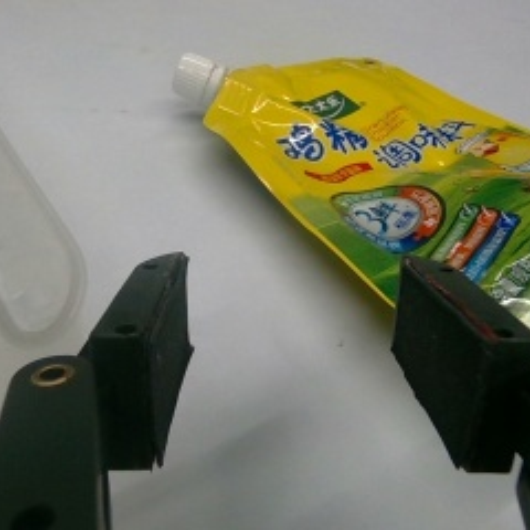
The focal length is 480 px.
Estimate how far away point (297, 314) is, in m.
0.16
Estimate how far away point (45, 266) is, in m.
0.16
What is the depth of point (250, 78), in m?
0.23
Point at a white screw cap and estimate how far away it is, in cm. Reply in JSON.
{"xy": [199, 71], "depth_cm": 21.4}
